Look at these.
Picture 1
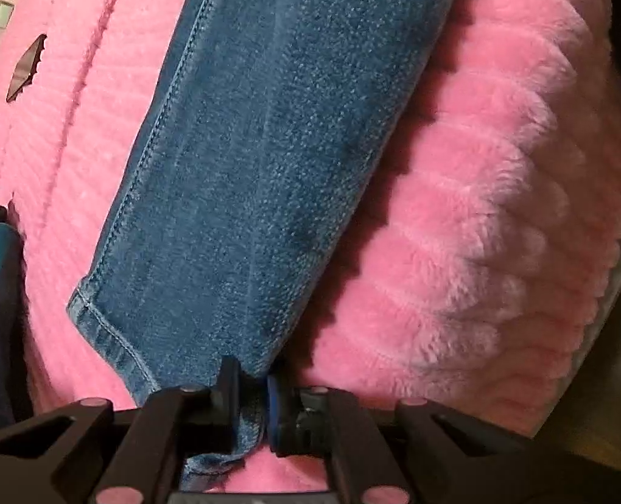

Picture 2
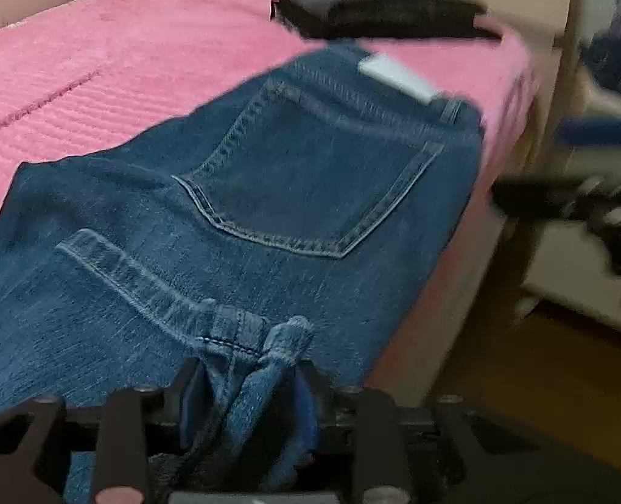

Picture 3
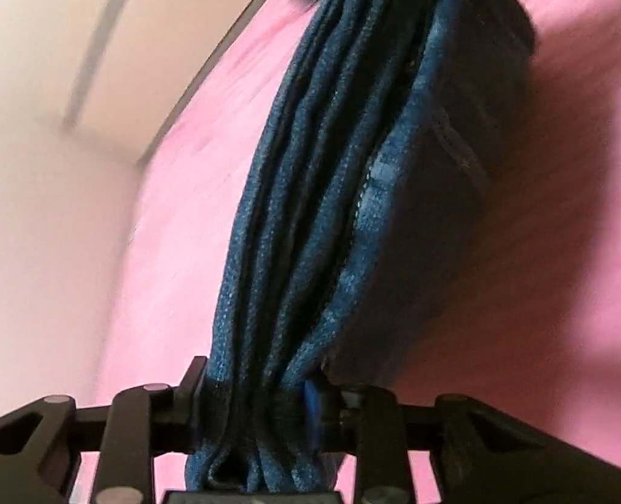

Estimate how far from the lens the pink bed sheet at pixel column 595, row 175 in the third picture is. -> About 231 millimeters from the camera.
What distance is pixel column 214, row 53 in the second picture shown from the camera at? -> Approximately 520 millimeters.
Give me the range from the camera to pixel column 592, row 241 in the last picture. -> I'd say 224 millimeters.
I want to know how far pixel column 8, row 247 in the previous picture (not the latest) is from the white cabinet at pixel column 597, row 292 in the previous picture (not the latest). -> It's about 1055 millimeters.
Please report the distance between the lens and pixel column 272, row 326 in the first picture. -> It's 132 millimeters away.
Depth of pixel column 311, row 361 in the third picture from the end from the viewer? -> Maybe 132 millimeters.
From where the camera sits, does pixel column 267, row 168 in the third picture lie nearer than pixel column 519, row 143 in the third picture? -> yes
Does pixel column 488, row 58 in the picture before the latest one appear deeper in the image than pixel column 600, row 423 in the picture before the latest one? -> no
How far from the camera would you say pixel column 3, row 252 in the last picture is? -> 1188 millimeters.
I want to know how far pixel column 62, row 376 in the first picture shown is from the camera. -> Pixel column 62, row 376 in the first picture shown sits about 286 millimeters away.
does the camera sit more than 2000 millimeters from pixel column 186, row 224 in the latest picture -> no
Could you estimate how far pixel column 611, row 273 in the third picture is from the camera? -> Around 209 millimeters.
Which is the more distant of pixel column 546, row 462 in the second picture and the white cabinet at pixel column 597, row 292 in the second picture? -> The white cabinet at pixel column 597, row 292 in the second picture, by depth.
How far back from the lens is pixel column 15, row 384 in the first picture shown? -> Around 337 millimeters.
